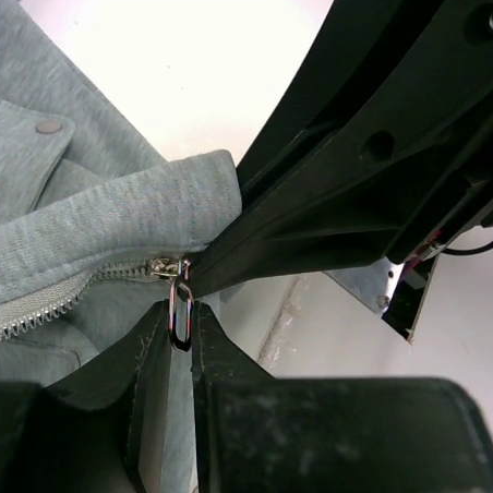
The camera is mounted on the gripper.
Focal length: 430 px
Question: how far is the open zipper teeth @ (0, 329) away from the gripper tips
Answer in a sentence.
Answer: The gap from the gripper tips to the open zipper teeth @ (0, 329) is around 5.7 cm.

